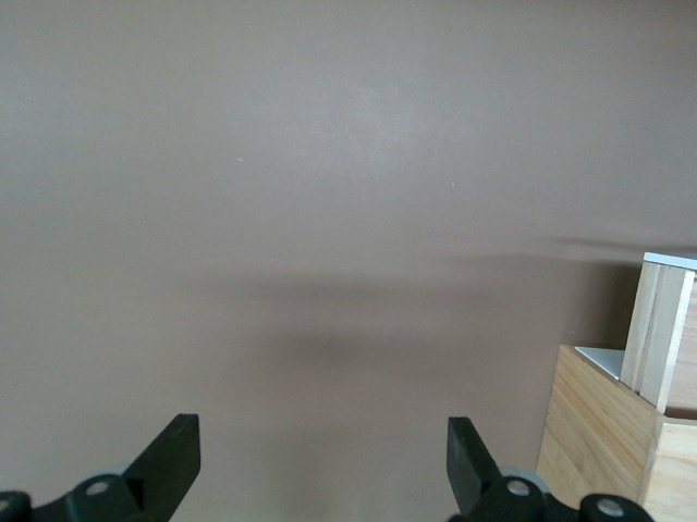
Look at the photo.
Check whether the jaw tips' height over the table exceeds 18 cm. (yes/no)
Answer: yes
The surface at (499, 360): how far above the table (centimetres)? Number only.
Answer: 0.0
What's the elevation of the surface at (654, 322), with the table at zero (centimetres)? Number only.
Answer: 14.0
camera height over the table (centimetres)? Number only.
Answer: 55.5
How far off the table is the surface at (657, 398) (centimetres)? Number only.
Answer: 16.8
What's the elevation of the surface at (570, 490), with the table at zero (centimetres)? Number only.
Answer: 8.5
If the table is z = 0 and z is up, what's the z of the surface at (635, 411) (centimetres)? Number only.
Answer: 16.1
